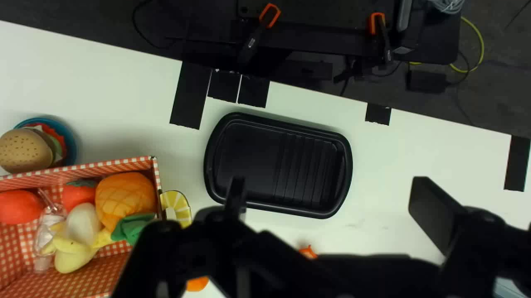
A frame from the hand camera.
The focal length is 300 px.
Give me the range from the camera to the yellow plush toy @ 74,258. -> 42.3 centimetres.
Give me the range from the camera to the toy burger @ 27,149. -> 41.2 centimetres.
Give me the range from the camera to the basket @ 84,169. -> 39.4 centimetres.
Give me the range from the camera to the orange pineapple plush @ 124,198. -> 40.4 centimetres.
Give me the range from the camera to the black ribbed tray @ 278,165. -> 52.7 centimetres.
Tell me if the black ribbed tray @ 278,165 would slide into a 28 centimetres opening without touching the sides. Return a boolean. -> True
